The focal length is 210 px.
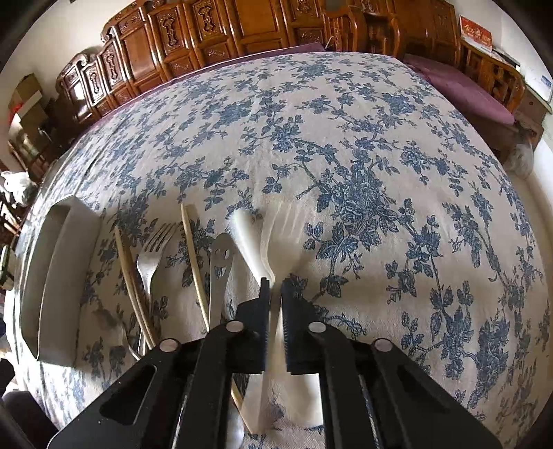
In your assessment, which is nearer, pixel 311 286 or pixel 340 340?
pixel 340 340

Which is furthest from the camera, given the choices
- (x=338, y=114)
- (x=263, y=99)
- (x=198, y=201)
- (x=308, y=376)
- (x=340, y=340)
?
(x=263, y=99)

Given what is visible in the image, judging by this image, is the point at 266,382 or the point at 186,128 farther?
the point at 186,128

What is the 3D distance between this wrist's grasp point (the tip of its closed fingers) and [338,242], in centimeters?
5.4

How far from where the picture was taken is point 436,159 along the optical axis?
163mm

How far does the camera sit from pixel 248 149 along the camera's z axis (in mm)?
208

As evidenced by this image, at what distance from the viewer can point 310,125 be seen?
21.2 cm

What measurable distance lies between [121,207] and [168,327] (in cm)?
16.8

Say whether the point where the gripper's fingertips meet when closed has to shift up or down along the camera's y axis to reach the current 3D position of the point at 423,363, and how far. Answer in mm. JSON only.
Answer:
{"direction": "down", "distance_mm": 47}

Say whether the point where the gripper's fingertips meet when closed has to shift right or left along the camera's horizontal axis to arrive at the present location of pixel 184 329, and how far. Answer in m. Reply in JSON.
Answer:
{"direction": "left", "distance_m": 0.067}

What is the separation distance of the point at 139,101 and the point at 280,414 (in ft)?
2.412

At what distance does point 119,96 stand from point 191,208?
1.495 metres

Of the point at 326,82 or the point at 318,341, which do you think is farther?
the point at 326,82

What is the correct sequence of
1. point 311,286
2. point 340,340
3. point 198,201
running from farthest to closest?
point 198,201 > point 311,286 > point 340,340

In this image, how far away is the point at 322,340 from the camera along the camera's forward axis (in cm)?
7.0

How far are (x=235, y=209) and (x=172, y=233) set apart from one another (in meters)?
0.062

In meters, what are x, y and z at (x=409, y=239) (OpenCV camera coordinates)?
(0.098, 0.005, 0.134)

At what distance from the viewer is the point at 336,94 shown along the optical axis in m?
0.241

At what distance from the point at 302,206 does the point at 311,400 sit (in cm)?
13.8

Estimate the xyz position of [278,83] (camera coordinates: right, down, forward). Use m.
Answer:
(0.005, -0.246, 0.286)

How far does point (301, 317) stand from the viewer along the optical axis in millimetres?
86

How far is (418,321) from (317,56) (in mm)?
511

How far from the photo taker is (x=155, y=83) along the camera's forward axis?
2.891ft

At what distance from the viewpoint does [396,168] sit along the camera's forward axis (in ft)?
0.543

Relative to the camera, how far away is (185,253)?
0.162 m

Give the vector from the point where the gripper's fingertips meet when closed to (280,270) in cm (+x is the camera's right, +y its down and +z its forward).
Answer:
(0.3, -1.1, 1.2)

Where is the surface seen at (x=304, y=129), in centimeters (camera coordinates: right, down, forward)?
(3.2, -11.2, 20.9)
